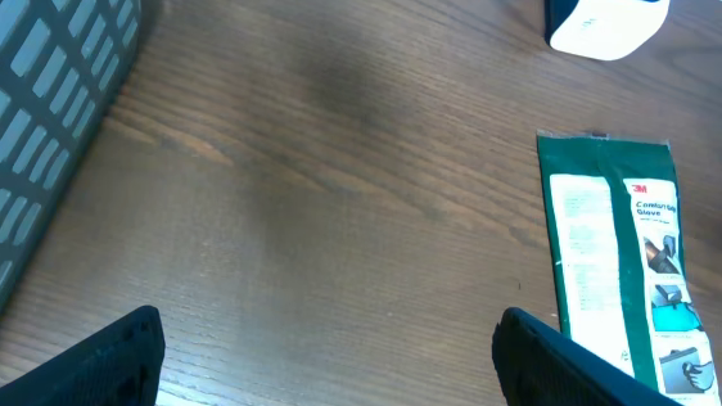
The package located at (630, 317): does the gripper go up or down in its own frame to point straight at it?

down

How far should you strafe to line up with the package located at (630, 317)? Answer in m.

right 0.251

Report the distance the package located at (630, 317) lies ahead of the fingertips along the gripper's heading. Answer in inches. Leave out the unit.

7.4

